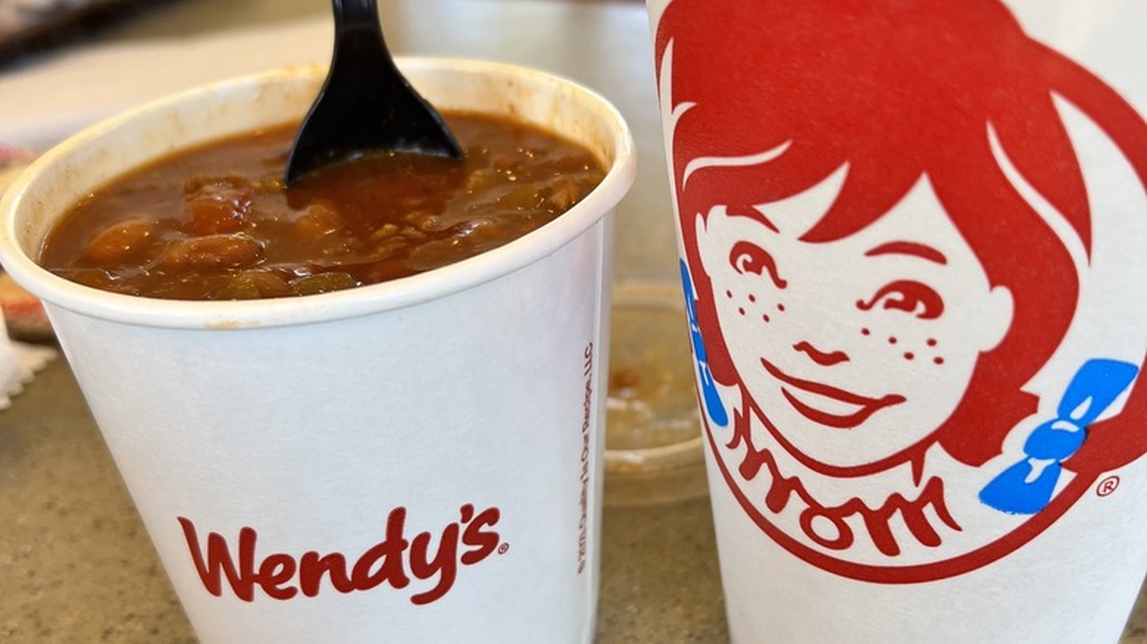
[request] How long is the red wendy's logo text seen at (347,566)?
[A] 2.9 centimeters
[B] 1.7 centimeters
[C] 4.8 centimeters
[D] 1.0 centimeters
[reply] [C]
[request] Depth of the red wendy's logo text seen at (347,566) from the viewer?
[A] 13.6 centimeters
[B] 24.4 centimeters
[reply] [B]
